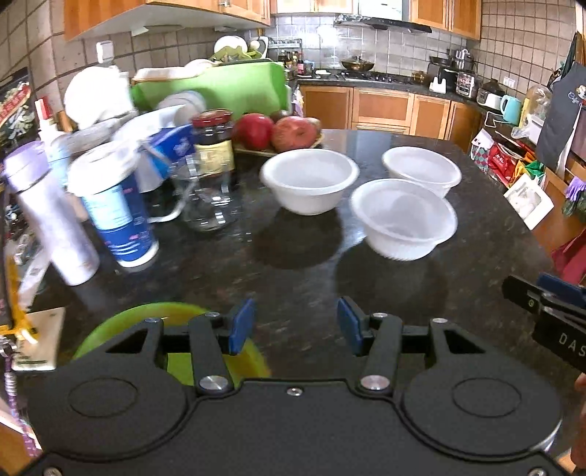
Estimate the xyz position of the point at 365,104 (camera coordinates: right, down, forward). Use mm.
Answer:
(647, -1261, 2301)

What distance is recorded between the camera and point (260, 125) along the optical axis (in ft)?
1.617

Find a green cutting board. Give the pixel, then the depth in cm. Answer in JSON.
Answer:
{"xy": [220, 88], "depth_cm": 57.4}

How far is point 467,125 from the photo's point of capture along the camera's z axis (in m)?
2.259

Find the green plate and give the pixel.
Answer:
(131, 318)

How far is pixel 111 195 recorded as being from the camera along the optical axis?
23.8 cm

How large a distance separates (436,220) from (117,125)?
51.1cm

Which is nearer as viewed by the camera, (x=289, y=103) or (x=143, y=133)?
(x=143, y=133)

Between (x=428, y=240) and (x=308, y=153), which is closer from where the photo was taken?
(x=428, y=240)

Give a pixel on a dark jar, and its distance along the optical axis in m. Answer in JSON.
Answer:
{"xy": [214, 141], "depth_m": 0.372}

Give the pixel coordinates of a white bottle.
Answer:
(48, 220)

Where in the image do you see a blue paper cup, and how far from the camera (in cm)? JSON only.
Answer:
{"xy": [114, 209], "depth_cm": 24.8}

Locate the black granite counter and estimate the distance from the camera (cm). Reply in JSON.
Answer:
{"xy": [293, 271], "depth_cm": 30.5}

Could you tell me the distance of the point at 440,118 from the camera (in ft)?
7.466

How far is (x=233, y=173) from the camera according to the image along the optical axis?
427 mm

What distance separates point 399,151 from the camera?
41.7 centimetres

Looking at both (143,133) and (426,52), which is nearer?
(143,133)

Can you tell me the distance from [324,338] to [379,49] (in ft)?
10.375

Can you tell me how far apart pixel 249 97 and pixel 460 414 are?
698 mm

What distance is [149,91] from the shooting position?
0.563 metres

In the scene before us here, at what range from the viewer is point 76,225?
0.267 m

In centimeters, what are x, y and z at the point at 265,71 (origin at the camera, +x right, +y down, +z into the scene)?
(-7.2, -38.1, 53.8)

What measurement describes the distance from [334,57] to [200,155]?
286.2 cm
